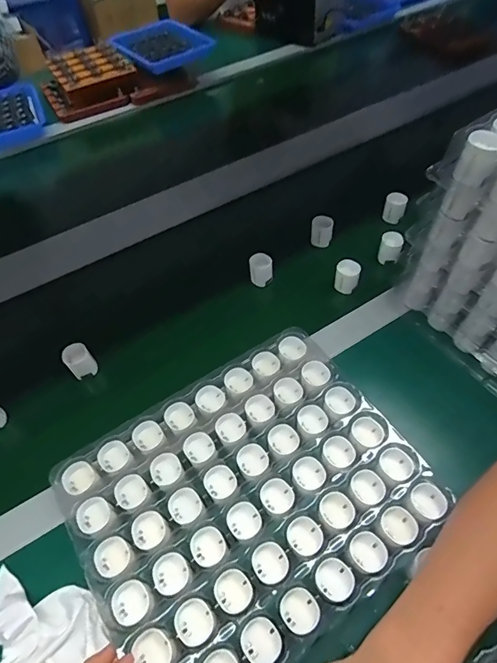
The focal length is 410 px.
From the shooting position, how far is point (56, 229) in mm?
929

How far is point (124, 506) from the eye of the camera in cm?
37.2

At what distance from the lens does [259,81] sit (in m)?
1.110

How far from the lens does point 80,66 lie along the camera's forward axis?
35.58 inches

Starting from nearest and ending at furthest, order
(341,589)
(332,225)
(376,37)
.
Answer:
(341,589) → (332,225) → (376,37)

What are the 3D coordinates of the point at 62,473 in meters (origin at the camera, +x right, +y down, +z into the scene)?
(-0.175, 0.135, 0.384)

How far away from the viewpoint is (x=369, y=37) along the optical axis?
3.298 feet

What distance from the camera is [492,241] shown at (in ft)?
1.205

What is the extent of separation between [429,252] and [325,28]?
0.839 metres

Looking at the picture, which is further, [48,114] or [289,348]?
[48,114]

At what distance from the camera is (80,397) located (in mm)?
505

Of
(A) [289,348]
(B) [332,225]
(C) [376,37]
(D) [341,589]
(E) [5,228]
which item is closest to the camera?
(D) [341,589]

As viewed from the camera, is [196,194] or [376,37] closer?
[196,194]

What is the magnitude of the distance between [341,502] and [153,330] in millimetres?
396

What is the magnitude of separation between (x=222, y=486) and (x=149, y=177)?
0.794 metres

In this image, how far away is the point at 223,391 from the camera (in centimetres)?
43.1

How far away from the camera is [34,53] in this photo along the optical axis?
213.4 cm

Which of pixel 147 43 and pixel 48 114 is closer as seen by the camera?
pixel 48 114

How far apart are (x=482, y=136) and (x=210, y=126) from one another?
78.1cm

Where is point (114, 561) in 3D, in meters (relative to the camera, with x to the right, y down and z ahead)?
(-0.115, 0.199, 0.346)

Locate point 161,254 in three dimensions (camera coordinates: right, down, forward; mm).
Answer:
(-130, -114, 618)

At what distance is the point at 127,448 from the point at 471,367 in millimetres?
387

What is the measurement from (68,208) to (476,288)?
0.836m
